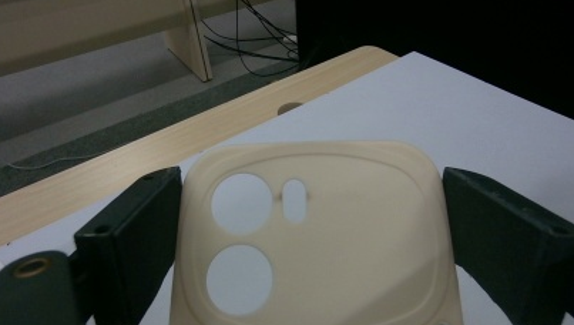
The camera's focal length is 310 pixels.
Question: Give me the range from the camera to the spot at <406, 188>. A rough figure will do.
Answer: The spot at <406, 188> sits about 9 cm away.

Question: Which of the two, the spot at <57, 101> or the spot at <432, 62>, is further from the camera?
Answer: The spot at <57, 101> is further.

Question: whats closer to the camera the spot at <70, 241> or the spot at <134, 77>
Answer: The spot at <70, 241>, I think.

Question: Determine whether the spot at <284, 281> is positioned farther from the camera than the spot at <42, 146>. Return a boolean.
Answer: false

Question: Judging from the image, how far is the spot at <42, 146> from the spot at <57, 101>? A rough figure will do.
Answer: I get 37 cm.

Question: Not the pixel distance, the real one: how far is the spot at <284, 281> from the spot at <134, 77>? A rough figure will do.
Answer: Looks like 196 cm.

